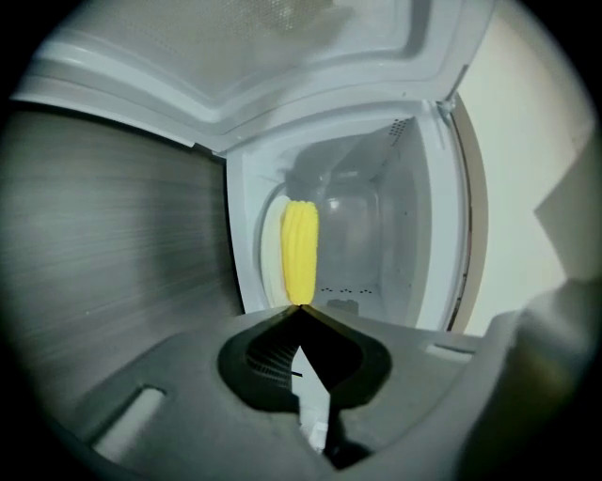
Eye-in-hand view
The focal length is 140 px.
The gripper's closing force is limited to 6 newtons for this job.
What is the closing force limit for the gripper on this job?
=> The gripper's closing force is limited to 6 newtons.
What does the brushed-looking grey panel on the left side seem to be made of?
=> Brushed metal
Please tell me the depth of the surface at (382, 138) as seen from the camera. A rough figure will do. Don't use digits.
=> twelve centimetres
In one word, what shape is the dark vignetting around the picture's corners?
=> Circular
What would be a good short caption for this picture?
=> Gripper reaching into an open microwave
